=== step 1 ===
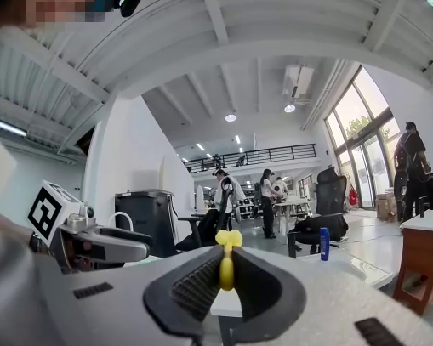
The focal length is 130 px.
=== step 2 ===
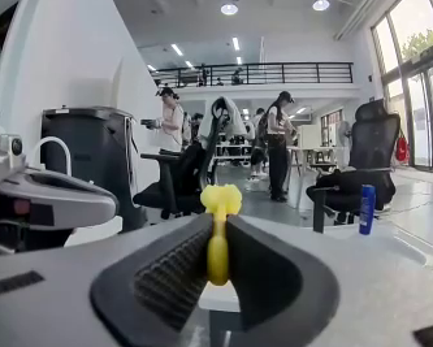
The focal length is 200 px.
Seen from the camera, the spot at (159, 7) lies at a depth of 4.81 m.
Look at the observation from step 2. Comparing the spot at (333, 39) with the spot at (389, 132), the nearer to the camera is the spot at (389, 132).
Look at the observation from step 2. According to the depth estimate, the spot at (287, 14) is 4.97 m from the camera.
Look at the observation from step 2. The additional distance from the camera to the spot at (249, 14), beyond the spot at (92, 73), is 2.72 m.
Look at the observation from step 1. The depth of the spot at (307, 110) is 5.28 m.
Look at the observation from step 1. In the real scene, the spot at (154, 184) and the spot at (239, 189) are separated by 2.46 m, point to point.
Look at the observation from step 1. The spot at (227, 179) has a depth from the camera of 1.45 m.
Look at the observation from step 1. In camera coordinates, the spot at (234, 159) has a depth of 7.01 m.
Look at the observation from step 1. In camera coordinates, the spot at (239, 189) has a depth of 1.47 m.
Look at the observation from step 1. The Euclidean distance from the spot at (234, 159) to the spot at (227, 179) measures 5.68 m.
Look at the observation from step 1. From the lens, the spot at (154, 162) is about 3.23 m away.
